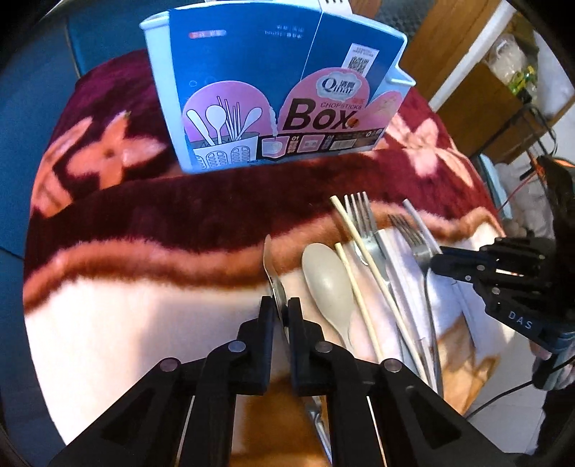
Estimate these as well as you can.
From where the picture was taken, the point at (387, 311) is about 137 millimetres away.
The straight-line distance between the point at (450, 185) and the point at (309, 190) is 187 millimetres.
The estimated distance from the point at (387, 311) to the point at (302, 233) is 80 millimetres.
Of the point at (302, 233) and the point at (304, 386), nearest the camera position is the point at (304, 386).
Measured in 3D, the distance from the point at (396, 165) to the point at (304, 386) is 202 millimetres.
